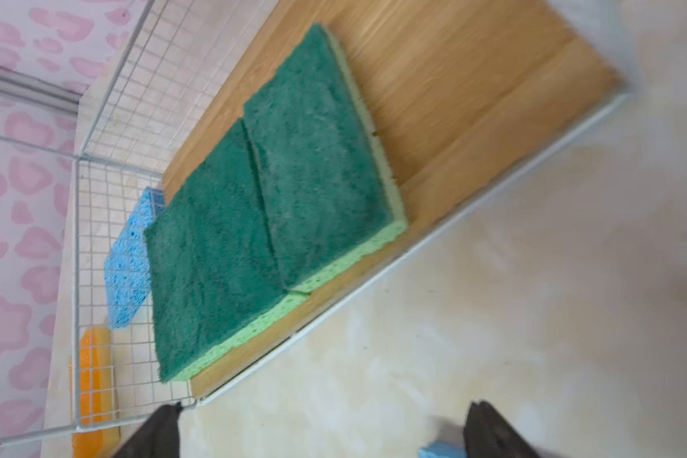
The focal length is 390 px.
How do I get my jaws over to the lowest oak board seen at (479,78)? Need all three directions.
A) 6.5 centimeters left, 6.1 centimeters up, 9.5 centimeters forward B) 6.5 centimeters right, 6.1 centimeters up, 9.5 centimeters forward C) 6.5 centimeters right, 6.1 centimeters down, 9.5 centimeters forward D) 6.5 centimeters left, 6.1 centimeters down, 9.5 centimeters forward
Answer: B)
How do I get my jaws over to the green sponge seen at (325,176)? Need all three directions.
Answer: 0.4 centimeters right, 1.7 centimeters up, 10.6 centimeters forward
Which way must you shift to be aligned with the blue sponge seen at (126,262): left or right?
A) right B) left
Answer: B)
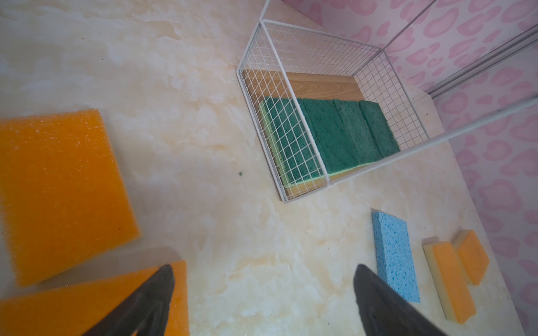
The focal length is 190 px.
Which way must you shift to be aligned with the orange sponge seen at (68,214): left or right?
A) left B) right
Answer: A)
